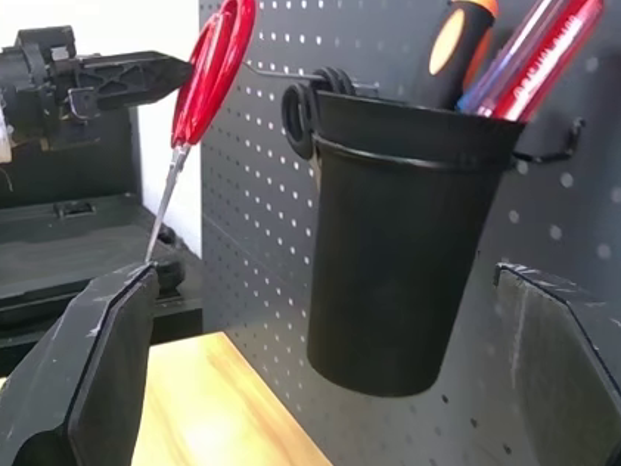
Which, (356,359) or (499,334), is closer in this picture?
(356,359)

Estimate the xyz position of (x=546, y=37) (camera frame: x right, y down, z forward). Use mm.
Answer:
(85, -71, 216)

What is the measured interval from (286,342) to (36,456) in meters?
0.449

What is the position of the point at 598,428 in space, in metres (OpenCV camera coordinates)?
(0.042, 0.028, 0.085)

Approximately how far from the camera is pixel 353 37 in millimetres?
386

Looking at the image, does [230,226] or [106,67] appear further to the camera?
[230,226]

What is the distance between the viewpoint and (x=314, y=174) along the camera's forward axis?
0.451 meters

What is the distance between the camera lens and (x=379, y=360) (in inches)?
9.47

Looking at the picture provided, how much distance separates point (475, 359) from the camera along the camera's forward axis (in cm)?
32.1

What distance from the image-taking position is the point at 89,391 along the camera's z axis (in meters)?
0.084

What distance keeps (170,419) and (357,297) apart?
0.349 m

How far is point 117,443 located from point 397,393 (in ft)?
0.554

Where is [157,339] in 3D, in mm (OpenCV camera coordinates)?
(-247, 172, 927)

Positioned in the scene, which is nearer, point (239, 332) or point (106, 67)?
point (106, 67)

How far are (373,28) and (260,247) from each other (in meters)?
0.244

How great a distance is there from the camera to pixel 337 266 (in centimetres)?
24.0

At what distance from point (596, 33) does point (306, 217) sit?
26.2 centimetres

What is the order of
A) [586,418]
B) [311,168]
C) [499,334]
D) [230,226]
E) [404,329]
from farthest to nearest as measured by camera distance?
[230,226] > [311,168] > [499,334] > [404,329] > [586,418]

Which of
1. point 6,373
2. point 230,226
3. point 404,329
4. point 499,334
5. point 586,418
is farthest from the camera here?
point 6,373

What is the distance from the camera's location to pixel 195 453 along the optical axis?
47.9 centimetres

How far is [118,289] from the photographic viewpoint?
106mm

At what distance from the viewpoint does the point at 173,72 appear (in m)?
0.356

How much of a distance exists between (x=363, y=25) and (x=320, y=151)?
0.167 metres
